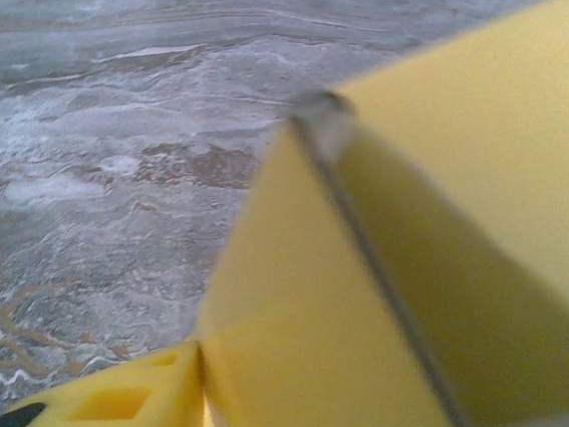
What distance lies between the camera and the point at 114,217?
168 mm

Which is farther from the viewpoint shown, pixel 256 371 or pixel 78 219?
pixel 78 219

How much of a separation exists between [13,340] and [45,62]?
15.5cm

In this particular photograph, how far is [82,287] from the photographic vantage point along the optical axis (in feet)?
0.486

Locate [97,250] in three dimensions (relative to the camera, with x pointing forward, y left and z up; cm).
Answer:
(15.8, 7.6, -1.5)

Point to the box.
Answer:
(474, 172)

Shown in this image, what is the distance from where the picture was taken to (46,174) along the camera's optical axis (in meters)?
0.173

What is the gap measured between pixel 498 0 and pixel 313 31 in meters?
0.250

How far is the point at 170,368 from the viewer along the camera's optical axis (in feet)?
0.246

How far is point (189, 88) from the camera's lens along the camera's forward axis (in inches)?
8.91

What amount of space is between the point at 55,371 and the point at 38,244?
0.051 m

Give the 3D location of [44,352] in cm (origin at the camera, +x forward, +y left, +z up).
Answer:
(13.3, 8.3, -4.8)

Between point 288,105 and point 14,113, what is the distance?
5.66 inches

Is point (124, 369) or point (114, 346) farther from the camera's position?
point (114, 346)

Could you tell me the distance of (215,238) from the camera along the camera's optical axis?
17.3cm

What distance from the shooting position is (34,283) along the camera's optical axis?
0.145 metres

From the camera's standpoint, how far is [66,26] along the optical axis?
0.769 feet

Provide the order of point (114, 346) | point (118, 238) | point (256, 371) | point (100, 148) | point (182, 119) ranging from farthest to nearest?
point (182, 119) > point (100, 148) > point (118, 238) > point (114, 346) > point (256, 371)
